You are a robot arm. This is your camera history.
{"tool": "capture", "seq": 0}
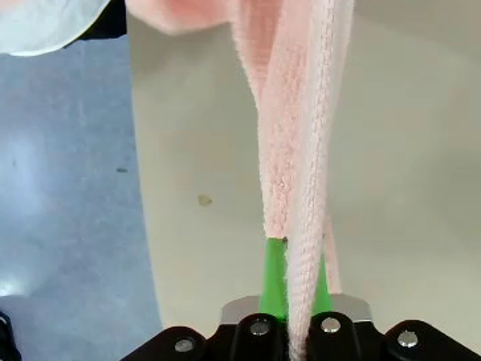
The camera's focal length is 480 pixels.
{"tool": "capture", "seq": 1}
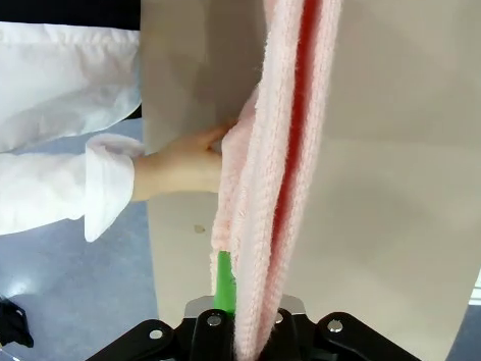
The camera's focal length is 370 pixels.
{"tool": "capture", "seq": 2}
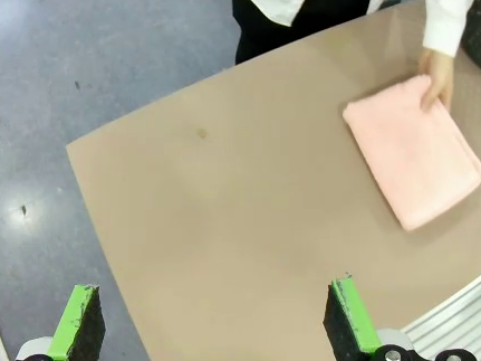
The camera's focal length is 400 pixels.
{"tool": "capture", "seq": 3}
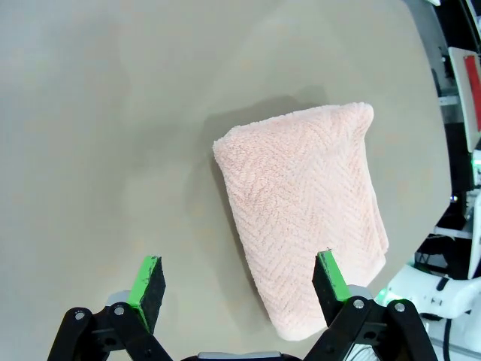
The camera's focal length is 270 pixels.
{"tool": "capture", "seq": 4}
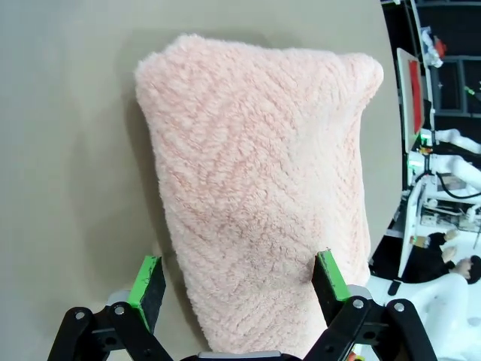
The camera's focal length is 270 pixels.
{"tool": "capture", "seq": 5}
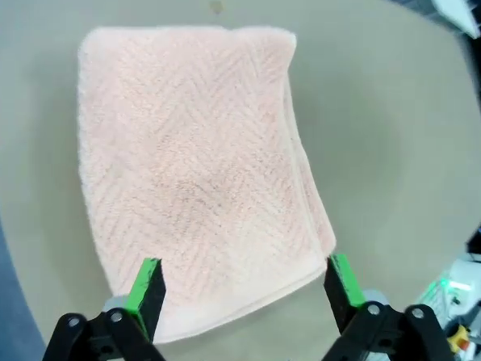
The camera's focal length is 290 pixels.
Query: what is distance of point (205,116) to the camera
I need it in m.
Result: ~0.26 m
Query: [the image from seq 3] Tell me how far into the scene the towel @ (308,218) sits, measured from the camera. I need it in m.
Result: ~0.27 m
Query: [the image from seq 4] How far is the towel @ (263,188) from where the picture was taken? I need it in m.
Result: ~0.12 m
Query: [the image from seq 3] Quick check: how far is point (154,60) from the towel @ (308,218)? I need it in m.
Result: ~0.22 m
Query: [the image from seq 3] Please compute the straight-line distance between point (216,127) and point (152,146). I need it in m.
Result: ~0.07 m
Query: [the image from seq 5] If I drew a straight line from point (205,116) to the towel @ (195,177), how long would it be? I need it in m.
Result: ~0.06 m
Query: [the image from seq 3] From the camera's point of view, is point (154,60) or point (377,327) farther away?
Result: point (154,60)
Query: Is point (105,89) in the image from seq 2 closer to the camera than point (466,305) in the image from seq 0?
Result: no
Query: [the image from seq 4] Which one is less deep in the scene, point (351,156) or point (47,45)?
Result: point (47,45)
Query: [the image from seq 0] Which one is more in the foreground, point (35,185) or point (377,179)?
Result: point (377,179)
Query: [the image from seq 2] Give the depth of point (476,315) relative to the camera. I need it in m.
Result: ~0.82 m
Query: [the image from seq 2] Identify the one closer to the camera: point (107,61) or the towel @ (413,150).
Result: the towel @ (413,150)
